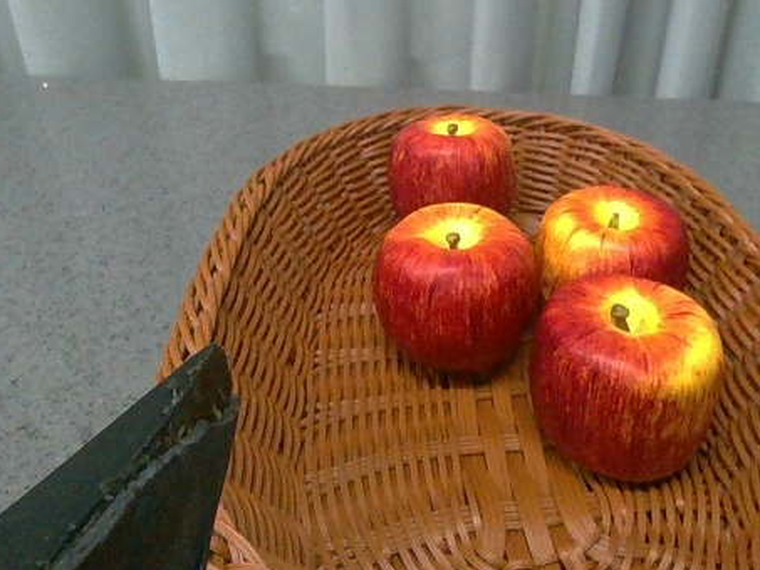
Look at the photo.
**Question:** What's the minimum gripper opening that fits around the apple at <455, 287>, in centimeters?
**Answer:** 6.9 centimeters

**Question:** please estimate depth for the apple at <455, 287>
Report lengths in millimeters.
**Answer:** 261 millimeters

